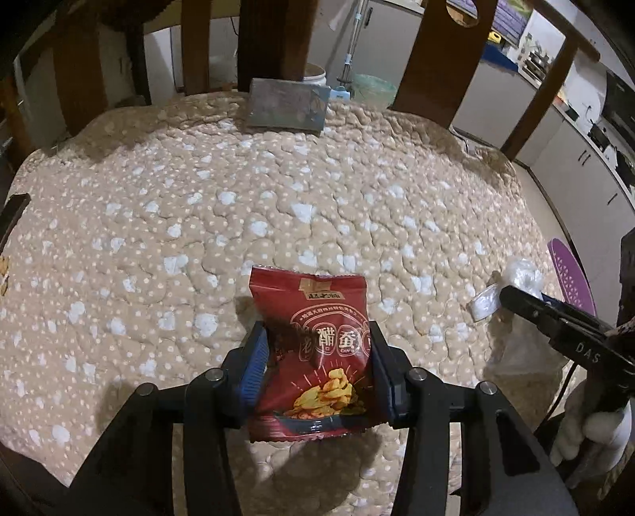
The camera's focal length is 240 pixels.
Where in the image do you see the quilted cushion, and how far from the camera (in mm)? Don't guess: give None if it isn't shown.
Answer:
[278, 191], 186mm
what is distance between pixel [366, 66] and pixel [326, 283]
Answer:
1504mm
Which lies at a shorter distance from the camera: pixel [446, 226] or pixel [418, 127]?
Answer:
Pixel [446, 226], I think.
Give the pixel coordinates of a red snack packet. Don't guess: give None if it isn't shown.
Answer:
[314, 353]
